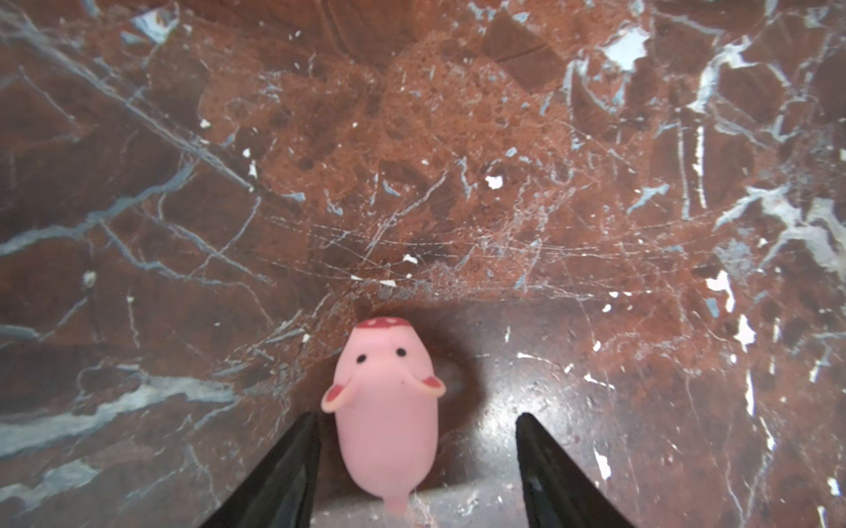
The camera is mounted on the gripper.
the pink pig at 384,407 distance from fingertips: 2 centimetres.
